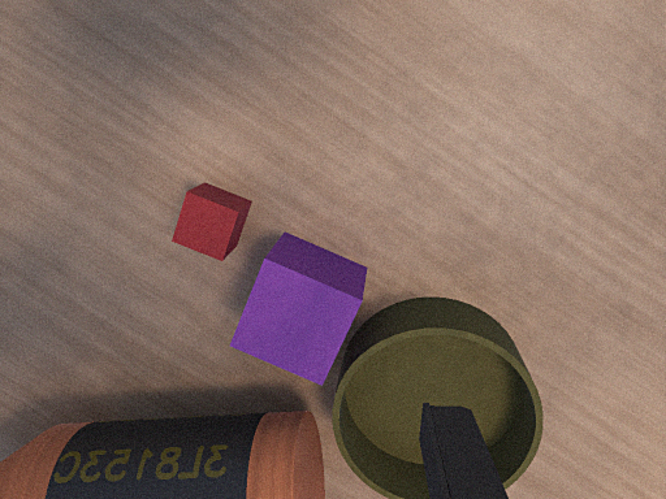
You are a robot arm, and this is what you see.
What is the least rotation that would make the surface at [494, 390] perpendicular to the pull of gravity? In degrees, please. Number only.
0

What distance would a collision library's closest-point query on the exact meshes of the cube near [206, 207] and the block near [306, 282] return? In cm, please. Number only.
1.4

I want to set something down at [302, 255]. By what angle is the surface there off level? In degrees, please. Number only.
90

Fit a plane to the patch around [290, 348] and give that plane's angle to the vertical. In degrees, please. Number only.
90

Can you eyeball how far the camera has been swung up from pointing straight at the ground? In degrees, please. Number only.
17

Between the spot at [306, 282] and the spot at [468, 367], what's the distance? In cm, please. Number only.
7.3

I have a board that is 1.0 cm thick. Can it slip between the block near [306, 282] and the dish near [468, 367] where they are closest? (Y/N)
N

